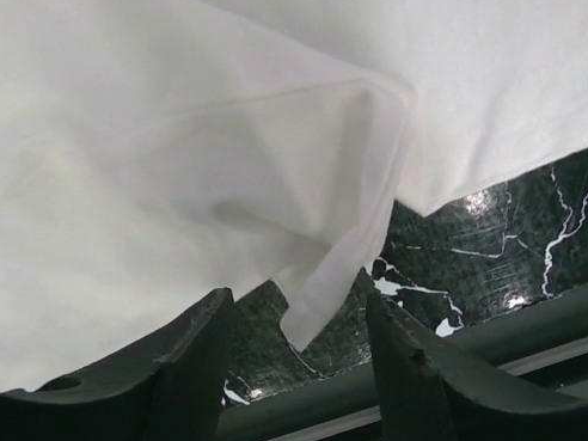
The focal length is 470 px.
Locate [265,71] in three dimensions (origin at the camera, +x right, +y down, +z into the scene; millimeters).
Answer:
(-8, -44, 141)

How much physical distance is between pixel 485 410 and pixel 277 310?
4.93 inches

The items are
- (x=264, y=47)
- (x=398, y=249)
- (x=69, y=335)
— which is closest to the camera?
(x=264, y=47)

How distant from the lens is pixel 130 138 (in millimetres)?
153

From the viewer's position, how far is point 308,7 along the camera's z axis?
13.4 centimetres

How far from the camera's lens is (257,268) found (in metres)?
0.17

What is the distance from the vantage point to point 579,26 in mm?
130

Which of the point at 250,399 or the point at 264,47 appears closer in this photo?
the point at 264,47

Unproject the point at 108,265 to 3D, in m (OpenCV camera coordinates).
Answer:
(-0.069, 0.017, 0.173)

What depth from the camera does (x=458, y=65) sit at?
0.448ft

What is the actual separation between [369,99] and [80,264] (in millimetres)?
119

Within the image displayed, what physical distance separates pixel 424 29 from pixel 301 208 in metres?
0.06

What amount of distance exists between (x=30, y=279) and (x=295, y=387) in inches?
4.44

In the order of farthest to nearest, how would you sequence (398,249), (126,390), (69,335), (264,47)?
(69,335), (398,249), (264,47), (126,390)

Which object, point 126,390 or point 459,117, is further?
point 459,117

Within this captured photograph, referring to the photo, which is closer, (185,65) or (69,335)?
(185,65)

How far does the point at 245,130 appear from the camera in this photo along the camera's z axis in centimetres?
14.9

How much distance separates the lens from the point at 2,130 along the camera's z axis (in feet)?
0.51

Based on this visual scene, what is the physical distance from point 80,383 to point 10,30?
11.7cm

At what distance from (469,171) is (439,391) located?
9.4 centimetres

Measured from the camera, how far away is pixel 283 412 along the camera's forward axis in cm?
20.0

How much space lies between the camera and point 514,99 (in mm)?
139

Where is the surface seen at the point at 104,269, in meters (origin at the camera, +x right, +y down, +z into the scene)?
(-0.071, 0.018, 0.174)
